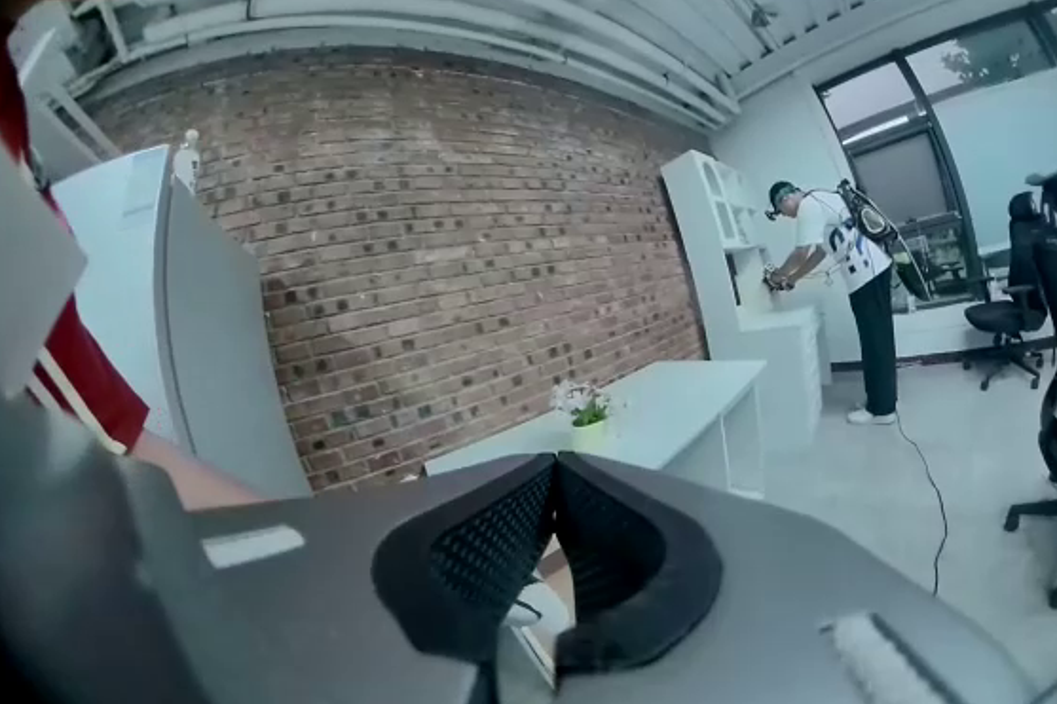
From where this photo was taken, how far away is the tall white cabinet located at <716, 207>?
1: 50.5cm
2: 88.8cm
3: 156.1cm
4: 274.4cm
3
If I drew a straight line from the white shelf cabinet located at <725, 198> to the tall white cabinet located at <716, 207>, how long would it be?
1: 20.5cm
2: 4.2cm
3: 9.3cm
1
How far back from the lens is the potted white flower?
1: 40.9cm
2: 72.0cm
2
